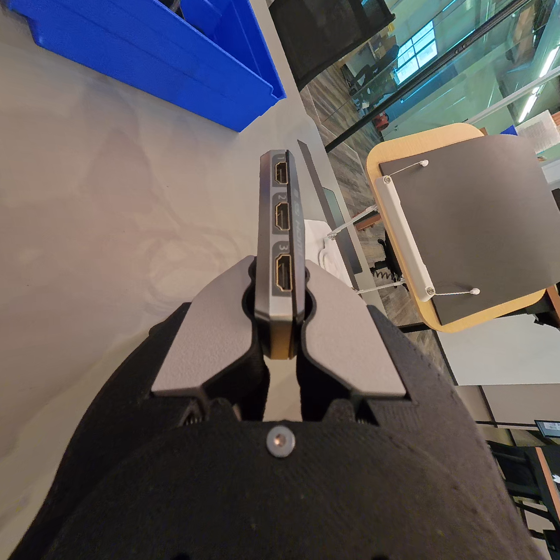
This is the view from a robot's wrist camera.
Q: distance between the switch at (x=277, y=242) and the pale counter at (x=106, y=227)?
[A] 73.6 cm
[B] 48.3 cm
[C] 20.8 cm
[D] 31.7 cm
Answer:
[C] 20.8 cm
From where the camera is, is the pale counter at (x=106, y=227) the more distant one compared to the switch at (x=277, y=242)?
[A] No
[B] Yes
Answer:
[B] Yes
Does the spot at pixel (x=74, y=377) lie beyond 10 cm of the camera?
[A] No
[B] Yes
Answer:
[B] Yes
If you measured straight from the spot at pixel (x=295, y=216) to the spot at pixel (x=343, y=192) with a ruler, what would you get?
[A] 166.4 cm
[B] 315.9 cm
Answer:
[B] 315.9 cm
Where along the depth axis is the spot at pixel (x=295, y=216), counting from the camera?
[A] 15.6 cm
[B] 6.6 cm
[C] 23.9 cm
[D] 10.2 cm
Answer:
[D] 10.2 cm
